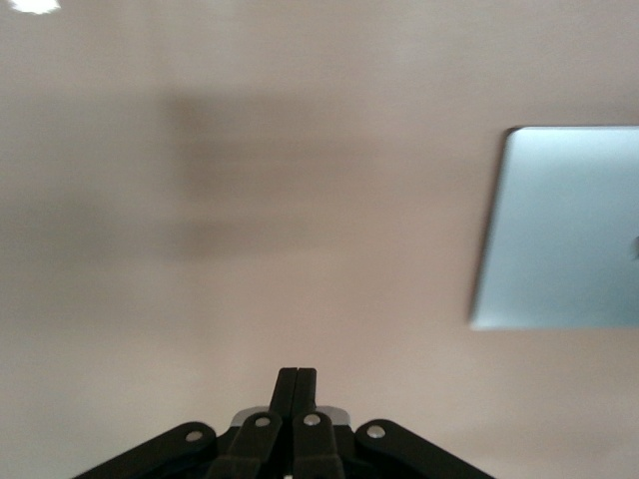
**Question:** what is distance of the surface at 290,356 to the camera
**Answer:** Roughly 44.5 cm.

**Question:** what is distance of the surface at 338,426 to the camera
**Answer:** Roughly 12.3 cm.

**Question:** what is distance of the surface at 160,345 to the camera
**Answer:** Roughly 43.7 cm.

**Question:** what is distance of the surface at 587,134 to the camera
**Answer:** Roughly 33.1 cm.

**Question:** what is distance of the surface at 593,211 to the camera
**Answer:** Roughly 36.4 cm.

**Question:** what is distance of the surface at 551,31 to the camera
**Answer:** Roughly 29.9 cm.

